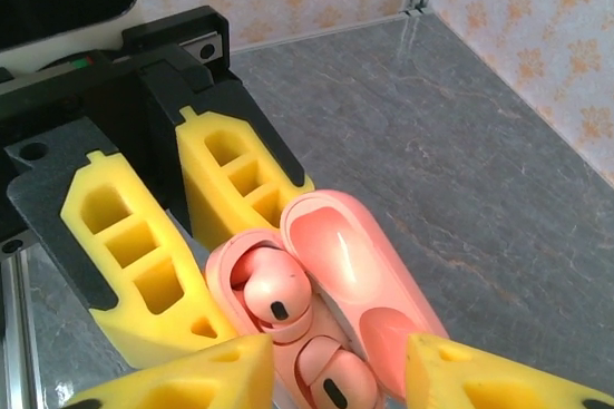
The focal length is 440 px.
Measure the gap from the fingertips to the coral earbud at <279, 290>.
0.019 meters
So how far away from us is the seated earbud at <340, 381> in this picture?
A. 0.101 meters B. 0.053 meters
A
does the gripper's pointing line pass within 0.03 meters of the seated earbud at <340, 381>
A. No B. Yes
B
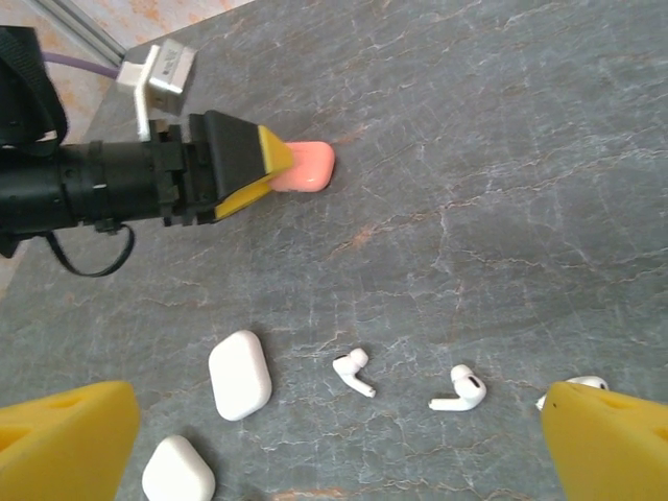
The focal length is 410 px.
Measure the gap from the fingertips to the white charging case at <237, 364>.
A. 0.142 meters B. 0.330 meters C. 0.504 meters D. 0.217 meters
D
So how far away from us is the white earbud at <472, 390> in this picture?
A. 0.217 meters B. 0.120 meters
A
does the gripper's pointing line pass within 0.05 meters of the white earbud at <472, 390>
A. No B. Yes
A
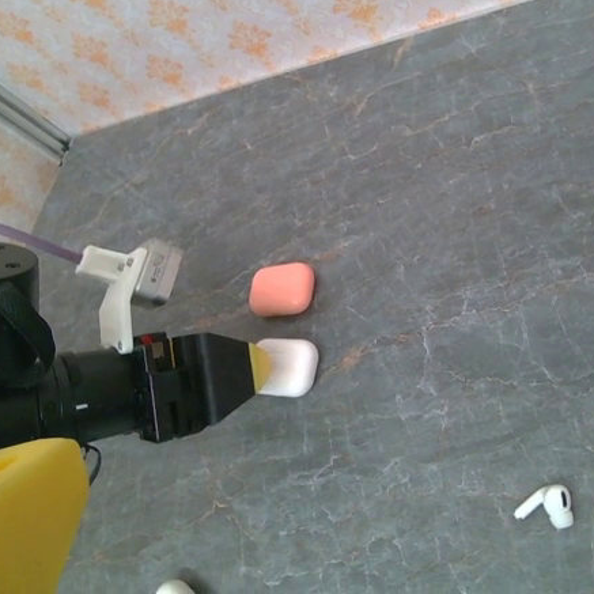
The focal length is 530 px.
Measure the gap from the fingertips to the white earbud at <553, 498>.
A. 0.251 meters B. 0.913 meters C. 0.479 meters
A
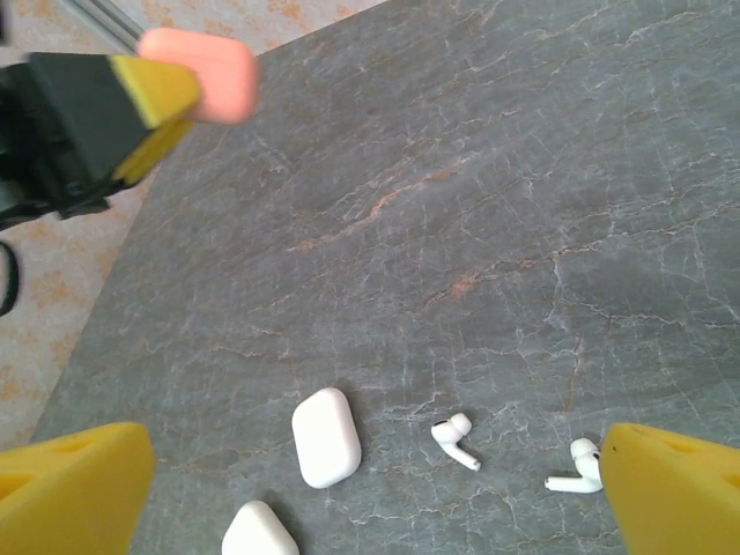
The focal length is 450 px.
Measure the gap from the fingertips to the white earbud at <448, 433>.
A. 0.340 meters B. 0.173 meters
B
